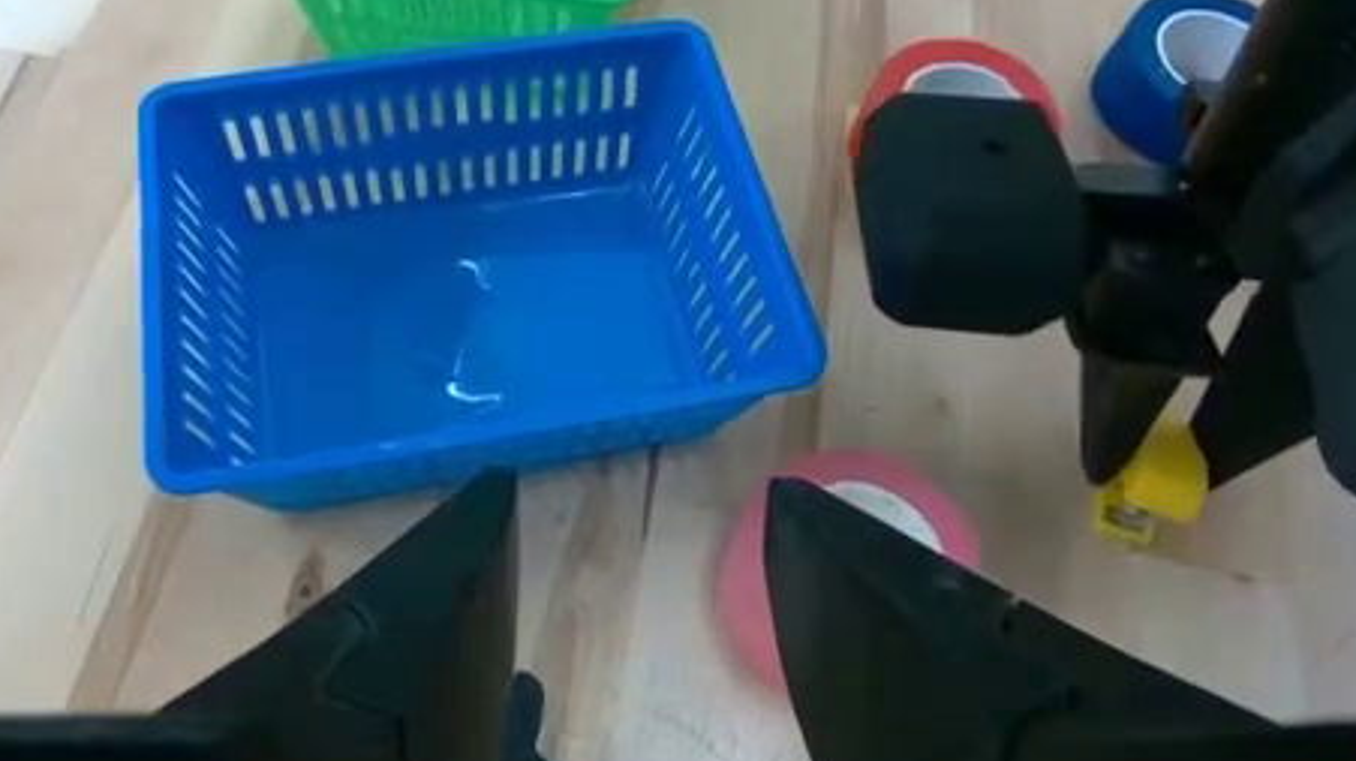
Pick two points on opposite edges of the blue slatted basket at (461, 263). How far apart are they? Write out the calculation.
Real size ≈ 15.3 cm
Edge pixels: (139, 309), (773, 219)
Size in the image = sqrt((773 - 139)^2 + (309 - 219)^2) = 640 px
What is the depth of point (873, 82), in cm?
31.7
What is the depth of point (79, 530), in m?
0.258
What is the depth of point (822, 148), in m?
0.328
